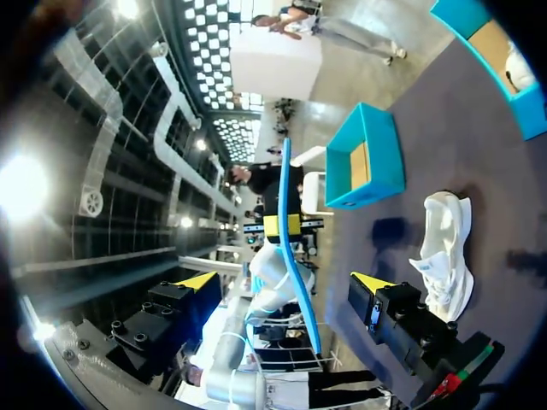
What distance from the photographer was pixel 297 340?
3071 mm

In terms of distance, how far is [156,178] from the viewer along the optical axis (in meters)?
4.725

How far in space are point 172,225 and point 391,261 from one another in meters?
7.037

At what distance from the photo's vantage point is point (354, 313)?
0.642m

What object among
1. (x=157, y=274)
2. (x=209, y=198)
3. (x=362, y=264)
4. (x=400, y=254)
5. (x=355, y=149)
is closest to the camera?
(x=400, y=254)

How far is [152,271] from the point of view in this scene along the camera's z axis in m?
4.393

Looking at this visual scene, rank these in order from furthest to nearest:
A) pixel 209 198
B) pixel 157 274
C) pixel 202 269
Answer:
1. pixel 209 198
2. pixel 202 269
3. pixel 157 274

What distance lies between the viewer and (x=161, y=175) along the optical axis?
4913mm

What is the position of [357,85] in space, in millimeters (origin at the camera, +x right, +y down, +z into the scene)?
(1135, -1958, 2172)

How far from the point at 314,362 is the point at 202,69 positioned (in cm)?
838.4

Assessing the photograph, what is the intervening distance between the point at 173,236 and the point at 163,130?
12.688 feet

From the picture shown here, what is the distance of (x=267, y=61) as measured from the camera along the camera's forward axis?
13.171ft

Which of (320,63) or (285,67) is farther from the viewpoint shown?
(285,67)

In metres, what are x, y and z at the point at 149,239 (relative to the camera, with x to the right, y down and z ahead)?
(-4.469, 0.968, 4.602)

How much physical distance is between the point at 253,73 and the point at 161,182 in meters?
4.732

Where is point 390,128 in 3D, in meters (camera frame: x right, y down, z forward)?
(0.355, -0.277, 0.491)

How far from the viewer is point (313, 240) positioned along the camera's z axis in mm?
3817

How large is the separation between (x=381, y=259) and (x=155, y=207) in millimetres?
6351

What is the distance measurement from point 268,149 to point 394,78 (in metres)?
6.349

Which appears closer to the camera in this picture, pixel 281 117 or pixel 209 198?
pixel 281 117

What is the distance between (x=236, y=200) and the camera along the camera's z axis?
7348 mm

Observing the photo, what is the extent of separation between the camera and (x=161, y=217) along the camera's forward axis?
5.167m

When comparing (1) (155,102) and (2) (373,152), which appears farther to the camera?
(1) (155,102)
